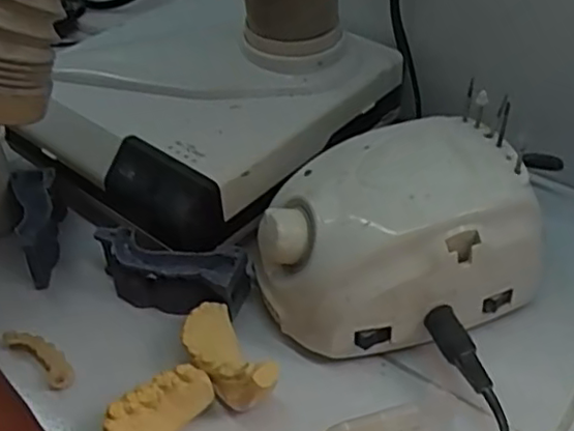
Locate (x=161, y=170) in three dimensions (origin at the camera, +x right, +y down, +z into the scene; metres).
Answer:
(-0.068, -0.025, 0.364)

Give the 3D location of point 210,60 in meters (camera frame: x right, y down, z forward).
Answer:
(-0.047, -0.094, 0.407)

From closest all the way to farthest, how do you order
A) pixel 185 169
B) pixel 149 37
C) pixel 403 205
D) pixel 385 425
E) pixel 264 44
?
pixel 385 425, pixel 403 205, pixel 185 169, pixel 264 44, pixel 149 37

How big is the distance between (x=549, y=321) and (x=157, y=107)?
252mm

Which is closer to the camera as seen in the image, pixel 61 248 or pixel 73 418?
pixel 73 418

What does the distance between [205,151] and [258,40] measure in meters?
0.081

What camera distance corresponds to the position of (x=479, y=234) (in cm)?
32.2

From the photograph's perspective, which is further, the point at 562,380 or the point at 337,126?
the point at 337,126

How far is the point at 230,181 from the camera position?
0.359 metres

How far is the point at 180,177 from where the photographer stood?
0.359 meters

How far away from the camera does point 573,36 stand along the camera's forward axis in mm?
645

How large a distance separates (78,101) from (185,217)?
0.108 meters

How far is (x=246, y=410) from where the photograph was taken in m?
0.322

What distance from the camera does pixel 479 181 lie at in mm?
329

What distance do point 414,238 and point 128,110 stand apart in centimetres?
18.4

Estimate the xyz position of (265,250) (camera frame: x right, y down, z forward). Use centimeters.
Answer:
(-1.1, 1.7, 33.3)

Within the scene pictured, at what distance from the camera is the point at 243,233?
15.06 inches

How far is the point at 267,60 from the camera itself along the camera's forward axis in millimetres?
403

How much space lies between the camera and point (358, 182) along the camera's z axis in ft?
1.095

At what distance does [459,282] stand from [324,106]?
143mm

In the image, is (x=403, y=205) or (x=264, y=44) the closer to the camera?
(x=403, y=205)

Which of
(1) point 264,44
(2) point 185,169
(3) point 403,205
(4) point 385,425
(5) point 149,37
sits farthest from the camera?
(5) point 149,37

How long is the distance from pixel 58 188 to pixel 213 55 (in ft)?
0.418
